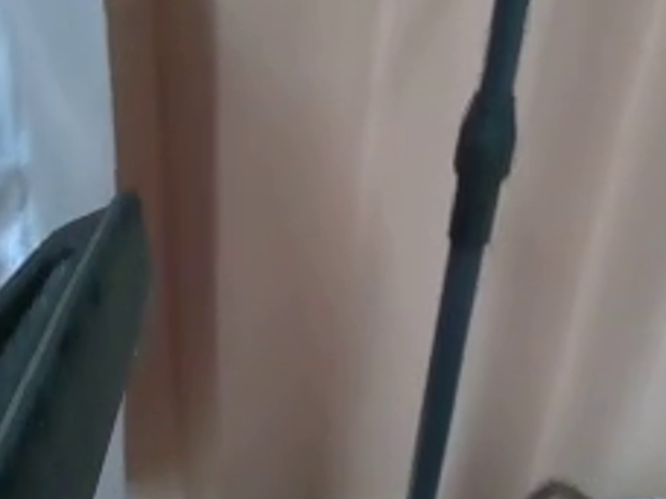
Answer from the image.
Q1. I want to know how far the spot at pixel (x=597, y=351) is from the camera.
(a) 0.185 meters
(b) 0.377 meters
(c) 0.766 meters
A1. c

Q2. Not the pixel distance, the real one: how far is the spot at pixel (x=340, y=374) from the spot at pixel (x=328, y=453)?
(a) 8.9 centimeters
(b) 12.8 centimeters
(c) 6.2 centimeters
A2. b

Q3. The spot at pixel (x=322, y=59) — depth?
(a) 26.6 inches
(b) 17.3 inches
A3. a

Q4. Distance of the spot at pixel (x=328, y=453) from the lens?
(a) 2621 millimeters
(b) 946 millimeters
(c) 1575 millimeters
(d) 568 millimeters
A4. b

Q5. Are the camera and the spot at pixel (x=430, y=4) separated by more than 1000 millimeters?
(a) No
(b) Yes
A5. a

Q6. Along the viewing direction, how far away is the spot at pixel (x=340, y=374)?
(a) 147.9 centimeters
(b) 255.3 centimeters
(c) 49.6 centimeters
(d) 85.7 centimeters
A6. d

